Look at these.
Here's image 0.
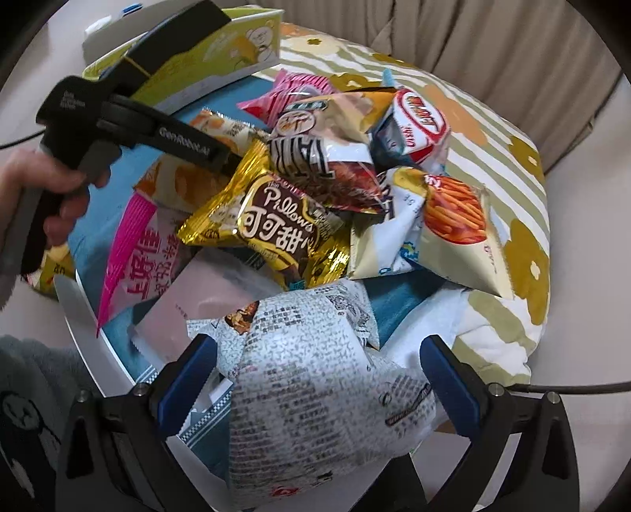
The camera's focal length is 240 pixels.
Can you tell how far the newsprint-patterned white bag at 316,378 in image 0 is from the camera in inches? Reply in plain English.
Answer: Roughly 3 in.
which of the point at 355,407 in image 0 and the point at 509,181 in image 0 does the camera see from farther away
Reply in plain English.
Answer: I'd go with the point at 509,181 in image 0.
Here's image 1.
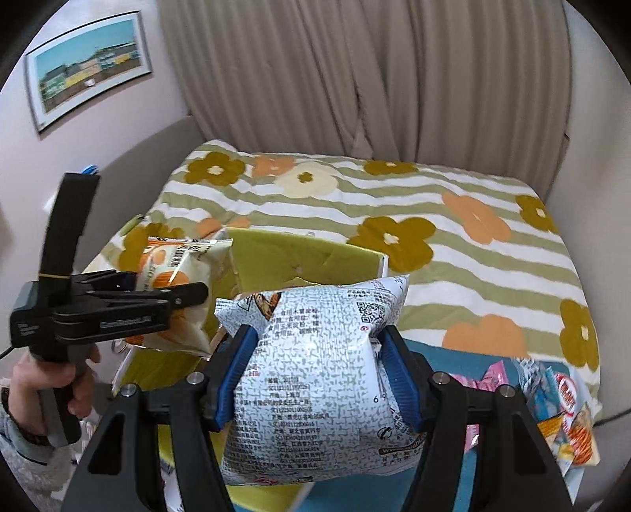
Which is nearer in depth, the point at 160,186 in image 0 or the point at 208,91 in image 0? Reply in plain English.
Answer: The point at 160,186 in image 0 sits closer.
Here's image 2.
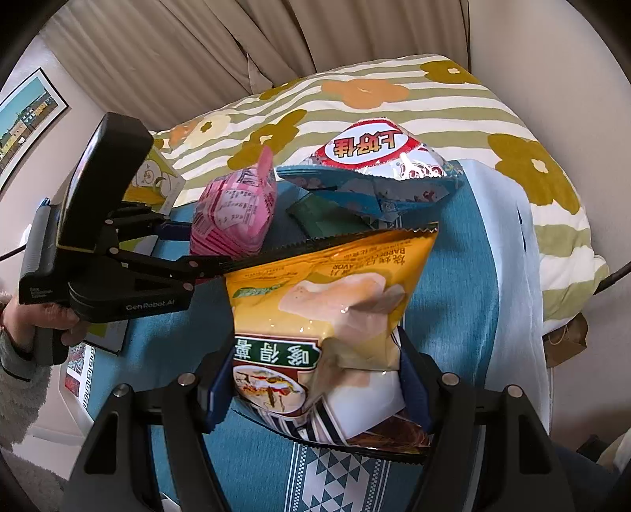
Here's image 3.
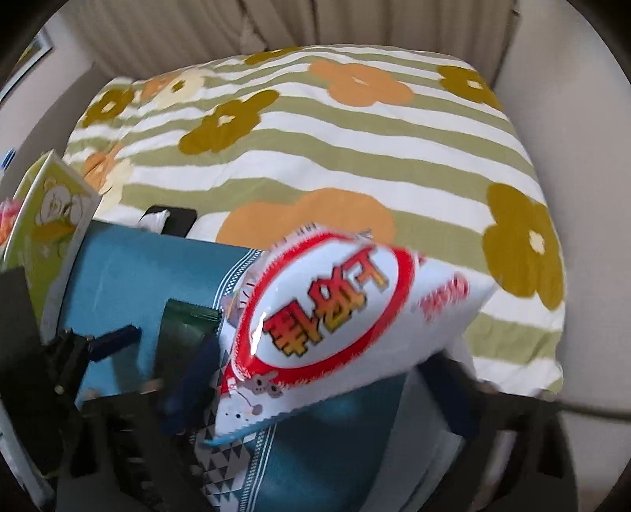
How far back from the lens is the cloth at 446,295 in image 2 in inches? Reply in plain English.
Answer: The cloth at 446,295 in image 2 sits about 6 in away.
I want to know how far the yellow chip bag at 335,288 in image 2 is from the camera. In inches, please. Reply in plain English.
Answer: Around 3 in.
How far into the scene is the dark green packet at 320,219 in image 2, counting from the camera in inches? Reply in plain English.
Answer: The camera is 8 in from the dark green packet at 320,219 in image 2.
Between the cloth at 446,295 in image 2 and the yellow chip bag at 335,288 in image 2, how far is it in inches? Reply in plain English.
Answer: Best guess: 4 in.
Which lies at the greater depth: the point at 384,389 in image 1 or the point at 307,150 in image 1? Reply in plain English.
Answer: The point at 307,150 in image 1, by depth.
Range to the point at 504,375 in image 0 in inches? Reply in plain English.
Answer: Roughly 13 in.
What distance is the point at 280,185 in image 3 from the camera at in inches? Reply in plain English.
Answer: Its depth is about 15 in.
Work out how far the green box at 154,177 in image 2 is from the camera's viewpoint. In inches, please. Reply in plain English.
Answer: About 11 in from the camera.
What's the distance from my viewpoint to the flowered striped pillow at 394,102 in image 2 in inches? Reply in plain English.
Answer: About 23 in from the camera.
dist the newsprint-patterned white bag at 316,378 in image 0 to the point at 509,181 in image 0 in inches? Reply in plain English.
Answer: Looks like 32 in.
